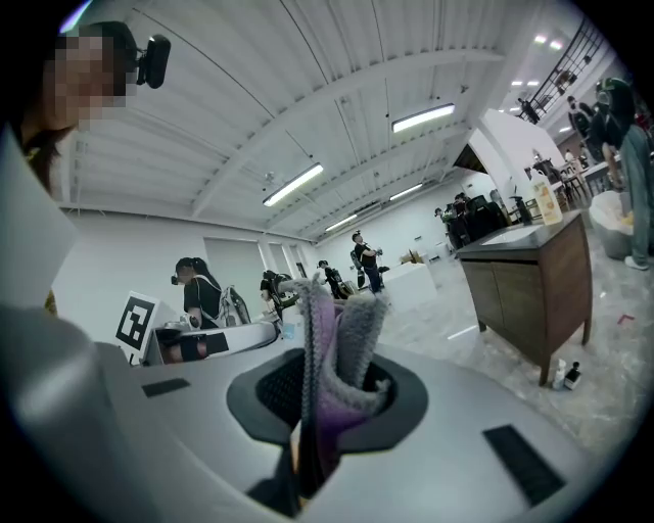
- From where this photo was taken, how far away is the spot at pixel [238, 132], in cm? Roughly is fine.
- 133 cm
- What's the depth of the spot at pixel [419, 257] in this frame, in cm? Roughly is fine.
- 475 cm
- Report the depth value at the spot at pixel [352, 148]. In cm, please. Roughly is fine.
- 237 cm
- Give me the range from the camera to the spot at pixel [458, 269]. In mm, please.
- 2813 mm
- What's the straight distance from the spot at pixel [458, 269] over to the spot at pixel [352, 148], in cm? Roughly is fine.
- 328 cm
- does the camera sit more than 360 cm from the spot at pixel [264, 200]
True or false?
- false
